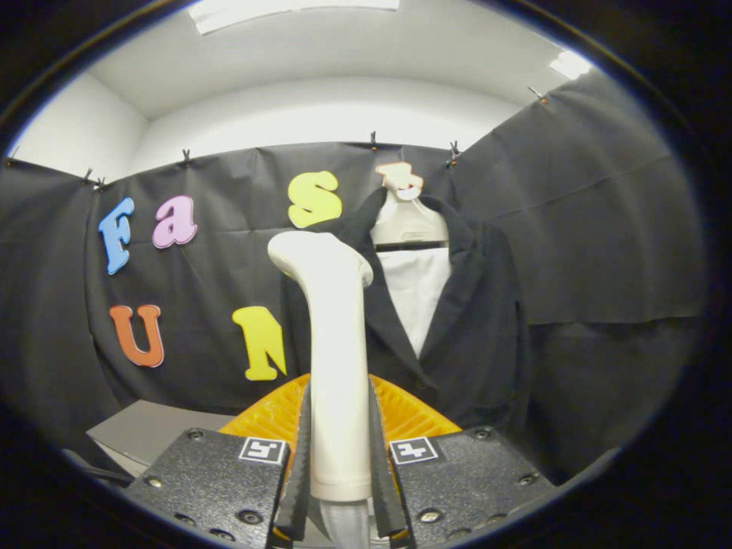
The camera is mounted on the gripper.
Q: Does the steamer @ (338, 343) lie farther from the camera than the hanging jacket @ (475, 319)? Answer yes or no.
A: no
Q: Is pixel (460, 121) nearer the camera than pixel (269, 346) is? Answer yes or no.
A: no
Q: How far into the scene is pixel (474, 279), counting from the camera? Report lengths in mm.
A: 350 millimetres
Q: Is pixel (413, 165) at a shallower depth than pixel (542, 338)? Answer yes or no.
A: no
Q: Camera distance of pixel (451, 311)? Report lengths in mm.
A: 337 millimetres
